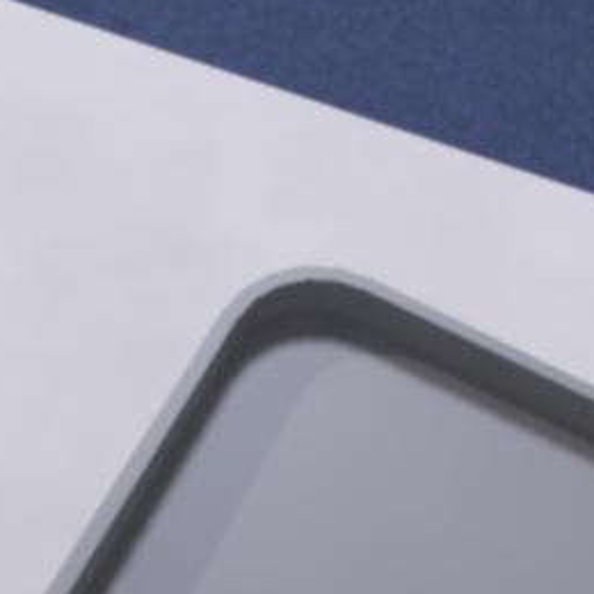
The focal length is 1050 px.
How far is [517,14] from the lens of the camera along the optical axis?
1434mm

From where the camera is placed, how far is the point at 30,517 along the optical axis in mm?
221

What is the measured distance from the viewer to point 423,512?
0.229 m

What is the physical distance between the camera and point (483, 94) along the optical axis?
52.93 inches

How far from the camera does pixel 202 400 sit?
237 millimetres
